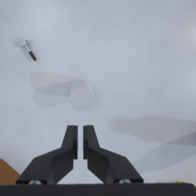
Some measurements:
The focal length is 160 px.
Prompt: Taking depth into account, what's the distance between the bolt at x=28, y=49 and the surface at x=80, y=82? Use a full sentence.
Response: The straight-line distance between the bolt at x=28, y=49 and the surface at x=80, y=82 is 9.4 cm.

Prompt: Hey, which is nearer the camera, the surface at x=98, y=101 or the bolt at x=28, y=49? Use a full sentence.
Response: Comparing how far the surface at x=98, y=101 and the bolt at x=28, y=49 are from the camera, the nearer is the bolt at x=28, y=49.

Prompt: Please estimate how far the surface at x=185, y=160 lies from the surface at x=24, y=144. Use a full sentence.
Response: The surface at x=24, y=144 lies at a distance from the surface at x=185, y=160 of about 34.0 cm.

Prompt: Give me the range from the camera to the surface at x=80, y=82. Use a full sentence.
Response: In this image, the depth of the surface at x=80, y=82 is roughly 24.1 cm.

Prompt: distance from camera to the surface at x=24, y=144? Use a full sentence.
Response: The camera sees the surface at x=24, y=144 at a depth of 29.2 cm.

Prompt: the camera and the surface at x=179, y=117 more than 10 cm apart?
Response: yes

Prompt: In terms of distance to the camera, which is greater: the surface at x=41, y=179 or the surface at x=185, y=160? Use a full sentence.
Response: As for the surface at x=41, y=179 and the surface at x=185, y=160, the farther away is the surface at x=185, y=160.

